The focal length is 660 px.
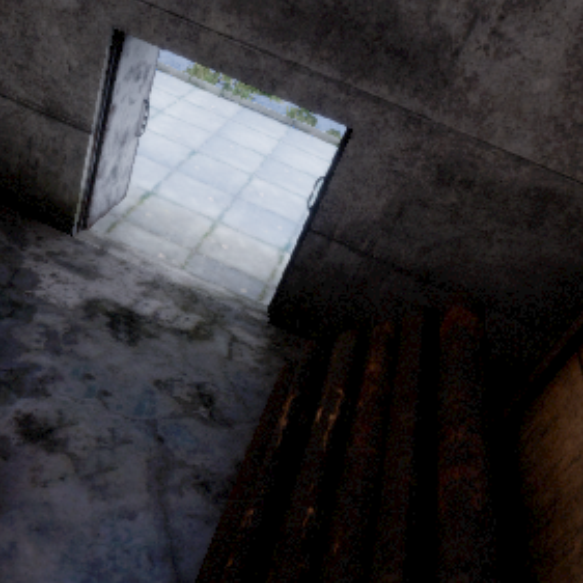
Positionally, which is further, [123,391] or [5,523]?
[123,391]

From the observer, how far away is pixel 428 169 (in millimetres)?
6376

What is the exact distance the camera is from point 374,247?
22.3ft

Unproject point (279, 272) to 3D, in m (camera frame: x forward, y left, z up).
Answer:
(8.63, 0.20, 0.18)

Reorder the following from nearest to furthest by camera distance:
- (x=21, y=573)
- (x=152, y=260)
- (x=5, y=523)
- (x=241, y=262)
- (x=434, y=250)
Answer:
(x=21, y=573) → (x=5, y=523) → (x=434, y=250) → (x=152, y=260) → (x=241, y=262)

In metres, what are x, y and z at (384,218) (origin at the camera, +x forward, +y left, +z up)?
(6.64, -0.83, 0.63)

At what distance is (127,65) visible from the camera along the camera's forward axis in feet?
22.7

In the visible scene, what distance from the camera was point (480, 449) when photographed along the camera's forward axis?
3.92 metres

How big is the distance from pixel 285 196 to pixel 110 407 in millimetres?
5998

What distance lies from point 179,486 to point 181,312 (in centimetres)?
238

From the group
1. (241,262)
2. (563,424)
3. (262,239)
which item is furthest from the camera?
(262,239)

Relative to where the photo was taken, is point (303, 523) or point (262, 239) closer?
point (303, 523)

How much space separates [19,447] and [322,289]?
3.54 meters

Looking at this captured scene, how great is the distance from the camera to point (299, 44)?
612 cm

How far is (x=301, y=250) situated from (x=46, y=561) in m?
4.01

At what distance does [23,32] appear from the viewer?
649cm

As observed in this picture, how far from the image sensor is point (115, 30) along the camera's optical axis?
6.44m

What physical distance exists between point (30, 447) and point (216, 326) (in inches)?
104

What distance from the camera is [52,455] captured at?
187 inches

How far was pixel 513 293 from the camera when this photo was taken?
22.1ft

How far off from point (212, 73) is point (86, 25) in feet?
24.4

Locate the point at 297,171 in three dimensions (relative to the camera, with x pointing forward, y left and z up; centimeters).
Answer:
(1178, -2, 194)
